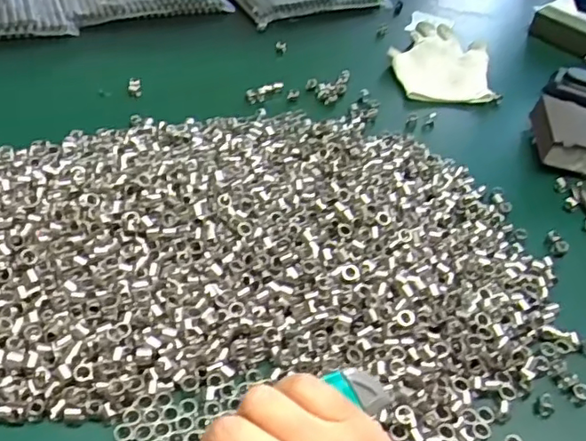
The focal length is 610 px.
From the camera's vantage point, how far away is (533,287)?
436 millimetres

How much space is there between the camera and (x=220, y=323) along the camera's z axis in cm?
38.0

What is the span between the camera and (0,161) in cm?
47.5

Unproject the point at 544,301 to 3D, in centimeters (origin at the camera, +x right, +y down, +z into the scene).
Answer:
(17.6, 5.7, 42.9)

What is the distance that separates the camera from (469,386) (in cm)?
37.1

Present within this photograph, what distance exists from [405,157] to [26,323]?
319 millimetres

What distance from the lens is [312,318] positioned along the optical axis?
0.384 m

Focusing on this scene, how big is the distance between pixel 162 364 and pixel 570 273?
1.033 feet

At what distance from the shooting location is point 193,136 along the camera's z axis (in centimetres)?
52.5

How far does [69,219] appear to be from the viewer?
1.349 feet

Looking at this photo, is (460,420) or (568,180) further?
(568,180)

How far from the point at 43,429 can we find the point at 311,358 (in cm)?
15.5

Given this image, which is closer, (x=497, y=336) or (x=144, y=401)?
(x=144, y=401)

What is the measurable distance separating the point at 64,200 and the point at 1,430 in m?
0.156

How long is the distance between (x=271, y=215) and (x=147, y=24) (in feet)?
1.219

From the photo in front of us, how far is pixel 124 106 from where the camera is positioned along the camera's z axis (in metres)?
0.571

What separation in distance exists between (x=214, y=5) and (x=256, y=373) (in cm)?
51.4

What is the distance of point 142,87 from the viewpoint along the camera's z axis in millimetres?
591

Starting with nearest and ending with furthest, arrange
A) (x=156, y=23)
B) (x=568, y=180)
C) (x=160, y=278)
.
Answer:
(x=160, y=278)
(x=568, y=180)
(x=156, y=23)

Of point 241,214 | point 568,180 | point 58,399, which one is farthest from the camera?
point 568,180

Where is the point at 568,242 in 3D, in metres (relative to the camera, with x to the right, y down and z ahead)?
(0.221, 0.017, 0.491)

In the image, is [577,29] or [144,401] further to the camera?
[577,29]

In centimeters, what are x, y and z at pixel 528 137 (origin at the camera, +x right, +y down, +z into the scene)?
(23.2, -8.2, 60.2)
